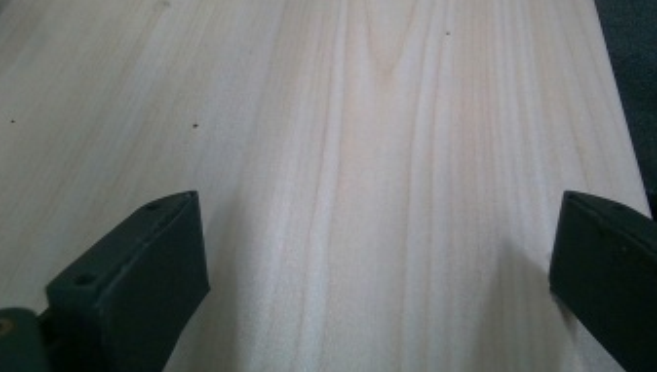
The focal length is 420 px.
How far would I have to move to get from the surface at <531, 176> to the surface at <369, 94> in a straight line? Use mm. Measured in 3D, the distance from the surface at <531, 176> to the surface at <369, 94> is 52 millimetres.
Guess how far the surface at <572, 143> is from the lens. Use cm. The z-distance from the camera to the surface at <572, 143> is 12.0 centimetres.
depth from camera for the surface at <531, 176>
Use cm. In camera coordinates, the surface at <531, 176> has a depth of 11.5 centimetres.
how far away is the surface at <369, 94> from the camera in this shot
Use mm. The estimated depth of the surface at <369, 94> from the camera is 129 millimetres.
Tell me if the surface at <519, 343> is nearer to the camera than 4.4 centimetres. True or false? False
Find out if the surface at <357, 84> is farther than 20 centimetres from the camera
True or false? False
